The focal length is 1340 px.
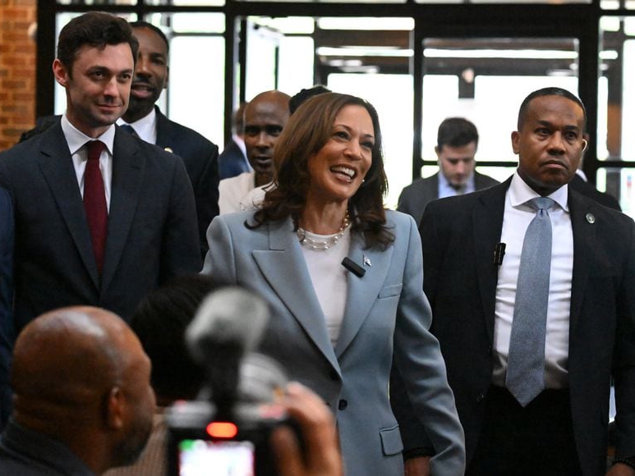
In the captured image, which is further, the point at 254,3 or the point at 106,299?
the point at 254,3

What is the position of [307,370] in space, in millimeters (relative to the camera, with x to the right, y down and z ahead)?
(-27, 362, 3672)

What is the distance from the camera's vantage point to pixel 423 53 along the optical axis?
9.77 meters

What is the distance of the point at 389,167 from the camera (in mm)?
9820

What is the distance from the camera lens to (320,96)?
13.1 ft

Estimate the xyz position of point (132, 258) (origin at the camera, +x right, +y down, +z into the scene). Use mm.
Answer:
(-571, 65, 4149)

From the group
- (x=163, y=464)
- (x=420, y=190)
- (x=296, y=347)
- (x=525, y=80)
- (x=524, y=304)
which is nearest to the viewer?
(x=163, y=464)

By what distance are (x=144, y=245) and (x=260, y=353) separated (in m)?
2.51

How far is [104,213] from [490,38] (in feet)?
19.8

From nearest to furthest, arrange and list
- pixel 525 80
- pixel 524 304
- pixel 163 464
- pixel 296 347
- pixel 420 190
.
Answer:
pixel 163 464
pixel 296 347
pixel 524 304
pixel 420 190
pixel 525 80

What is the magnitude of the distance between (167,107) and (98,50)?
18.2 ft

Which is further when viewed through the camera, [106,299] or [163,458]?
[106,299]

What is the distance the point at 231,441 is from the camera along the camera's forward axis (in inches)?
61.3

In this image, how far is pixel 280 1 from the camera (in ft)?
32.1

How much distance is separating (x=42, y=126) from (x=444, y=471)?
2057mm

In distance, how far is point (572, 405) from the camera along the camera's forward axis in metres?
4.38

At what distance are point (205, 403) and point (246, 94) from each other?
8424 mm

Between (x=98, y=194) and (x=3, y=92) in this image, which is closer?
(x=98, y=194)

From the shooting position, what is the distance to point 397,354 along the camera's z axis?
3951 millimetres

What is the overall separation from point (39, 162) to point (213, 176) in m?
1.19

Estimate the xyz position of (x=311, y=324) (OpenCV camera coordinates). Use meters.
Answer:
(-0.02, 0.24, 3.64)

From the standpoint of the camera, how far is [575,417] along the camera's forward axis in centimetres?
438

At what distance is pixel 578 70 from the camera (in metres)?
9.69
